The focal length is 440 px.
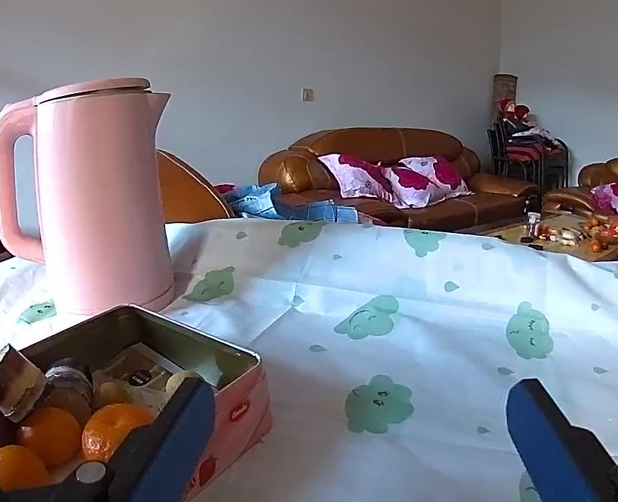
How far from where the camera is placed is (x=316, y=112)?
9.888 feet

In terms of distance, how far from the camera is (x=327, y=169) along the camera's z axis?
8.660 ft

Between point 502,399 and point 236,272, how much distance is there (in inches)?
11.82

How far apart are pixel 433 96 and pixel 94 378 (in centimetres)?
388.6

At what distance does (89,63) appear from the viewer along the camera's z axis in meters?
2.062

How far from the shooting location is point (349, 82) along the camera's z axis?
311.6 cm

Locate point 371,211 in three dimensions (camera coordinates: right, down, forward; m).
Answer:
(0.318, -0.204, 2.215)

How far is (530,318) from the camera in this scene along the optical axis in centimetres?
35.6

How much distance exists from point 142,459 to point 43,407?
0.188 metres

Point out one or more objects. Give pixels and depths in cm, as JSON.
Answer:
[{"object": "kettle", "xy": [100, 204], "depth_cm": 36.3}, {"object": "tin", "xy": [241, 409], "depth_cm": 22.9}]

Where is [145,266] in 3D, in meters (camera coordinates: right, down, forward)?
(-0.160, 0.014, 0.404)

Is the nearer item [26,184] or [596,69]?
[26,184]

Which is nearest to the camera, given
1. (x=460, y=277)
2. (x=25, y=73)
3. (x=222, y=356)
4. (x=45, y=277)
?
(x=222, y=356)

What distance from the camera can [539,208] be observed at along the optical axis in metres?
3.208

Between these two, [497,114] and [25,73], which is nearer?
[25,73]

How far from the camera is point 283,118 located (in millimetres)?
2879

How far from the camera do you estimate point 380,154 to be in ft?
9.878

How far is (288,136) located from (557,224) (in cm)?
184.0
